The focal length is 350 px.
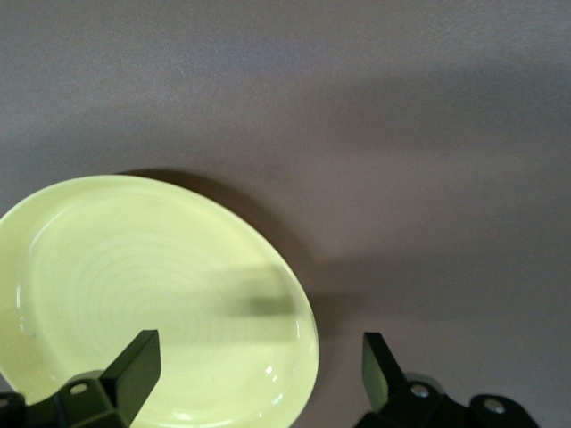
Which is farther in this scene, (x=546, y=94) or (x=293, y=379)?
(x=293, y=379)

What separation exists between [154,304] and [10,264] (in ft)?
0.257

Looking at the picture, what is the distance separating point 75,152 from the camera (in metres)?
0.169

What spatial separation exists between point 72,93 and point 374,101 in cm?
13.9

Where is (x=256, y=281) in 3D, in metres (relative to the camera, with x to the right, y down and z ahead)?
(-0.016, 0.034, 0.180)

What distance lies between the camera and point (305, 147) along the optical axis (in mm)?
159

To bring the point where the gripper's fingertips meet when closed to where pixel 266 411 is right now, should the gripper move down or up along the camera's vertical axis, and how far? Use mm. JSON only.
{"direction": "down", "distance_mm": 57}

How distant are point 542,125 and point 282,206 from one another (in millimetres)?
120

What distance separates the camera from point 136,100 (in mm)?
158

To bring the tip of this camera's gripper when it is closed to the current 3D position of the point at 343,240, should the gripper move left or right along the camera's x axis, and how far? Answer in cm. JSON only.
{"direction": "right", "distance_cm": 3.8}

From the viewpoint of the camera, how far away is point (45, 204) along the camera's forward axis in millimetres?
167

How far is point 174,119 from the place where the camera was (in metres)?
0.160

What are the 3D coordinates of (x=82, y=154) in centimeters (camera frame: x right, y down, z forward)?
(-10.1, -3.0, 16.9)

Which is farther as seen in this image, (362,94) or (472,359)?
(472,359)

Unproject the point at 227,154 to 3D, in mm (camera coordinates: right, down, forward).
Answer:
(-28, -29, 163)

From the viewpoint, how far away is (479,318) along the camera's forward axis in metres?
0.180

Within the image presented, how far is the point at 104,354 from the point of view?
207mm

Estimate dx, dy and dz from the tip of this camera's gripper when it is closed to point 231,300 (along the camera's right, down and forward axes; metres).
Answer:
(-0.019, -0.014, 0.022)

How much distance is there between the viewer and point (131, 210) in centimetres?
17.1

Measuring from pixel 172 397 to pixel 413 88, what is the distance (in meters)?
0.220

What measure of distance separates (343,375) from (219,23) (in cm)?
19.2

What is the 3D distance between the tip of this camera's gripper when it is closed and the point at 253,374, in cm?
5.0

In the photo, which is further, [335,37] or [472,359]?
[472,359]

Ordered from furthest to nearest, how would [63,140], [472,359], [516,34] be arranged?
[472,359] → [63,140] → [516,34]

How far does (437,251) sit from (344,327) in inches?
2.51

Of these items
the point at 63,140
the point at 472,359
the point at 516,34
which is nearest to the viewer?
the point at 516,34

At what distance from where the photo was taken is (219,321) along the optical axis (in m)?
0.191
